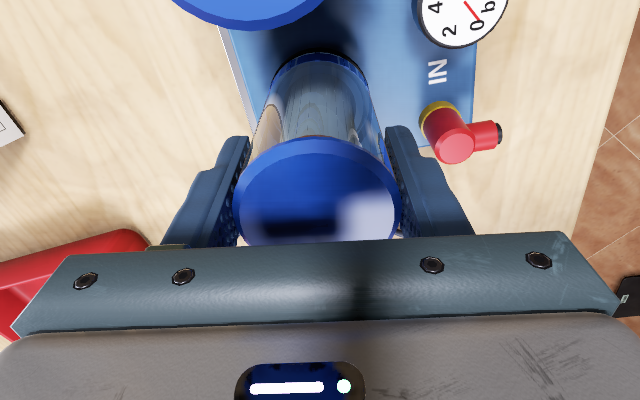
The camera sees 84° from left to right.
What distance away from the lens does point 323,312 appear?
64 millimetres

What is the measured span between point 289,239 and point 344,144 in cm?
4.1

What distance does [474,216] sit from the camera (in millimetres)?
313

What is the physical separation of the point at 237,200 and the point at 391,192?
0.167 ft

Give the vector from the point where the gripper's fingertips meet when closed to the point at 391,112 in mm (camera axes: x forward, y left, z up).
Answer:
(57, -45, 31)

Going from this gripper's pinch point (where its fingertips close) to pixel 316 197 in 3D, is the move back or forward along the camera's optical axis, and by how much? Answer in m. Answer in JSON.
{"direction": "back", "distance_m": 0.045}

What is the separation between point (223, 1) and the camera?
8.7cm

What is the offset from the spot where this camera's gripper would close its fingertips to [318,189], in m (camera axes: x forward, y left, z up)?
(-0.047, 0.000, -0.019)

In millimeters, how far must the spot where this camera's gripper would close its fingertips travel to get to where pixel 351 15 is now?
81

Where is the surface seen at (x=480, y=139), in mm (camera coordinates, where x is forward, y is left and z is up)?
(189, -85, 32)

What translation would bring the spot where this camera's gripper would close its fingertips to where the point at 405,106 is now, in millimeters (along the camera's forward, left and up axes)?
(55, -53, 34)

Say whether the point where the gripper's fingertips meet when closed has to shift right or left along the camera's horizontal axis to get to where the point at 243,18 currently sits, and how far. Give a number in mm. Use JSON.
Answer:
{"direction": "left", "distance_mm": 18}

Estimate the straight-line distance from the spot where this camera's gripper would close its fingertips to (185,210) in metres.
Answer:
0.069

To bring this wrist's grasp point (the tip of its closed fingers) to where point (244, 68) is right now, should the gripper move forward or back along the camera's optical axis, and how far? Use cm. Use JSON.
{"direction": "forward", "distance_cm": 4.2}

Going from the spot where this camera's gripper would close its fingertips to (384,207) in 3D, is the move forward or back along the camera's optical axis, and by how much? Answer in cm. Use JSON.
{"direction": "back", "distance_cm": 4.3}

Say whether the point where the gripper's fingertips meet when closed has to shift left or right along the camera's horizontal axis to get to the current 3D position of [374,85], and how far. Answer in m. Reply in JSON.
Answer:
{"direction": "right", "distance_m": 0.033}

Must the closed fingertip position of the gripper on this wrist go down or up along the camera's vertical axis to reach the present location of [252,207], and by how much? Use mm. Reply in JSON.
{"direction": "down", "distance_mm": 25}

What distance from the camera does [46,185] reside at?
297mm

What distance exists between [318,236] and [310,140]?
0.036m

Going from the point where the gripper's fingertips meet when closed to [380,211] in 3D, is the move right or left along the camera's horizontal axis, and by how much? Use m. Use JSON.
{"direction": "right", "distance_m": 0.021}
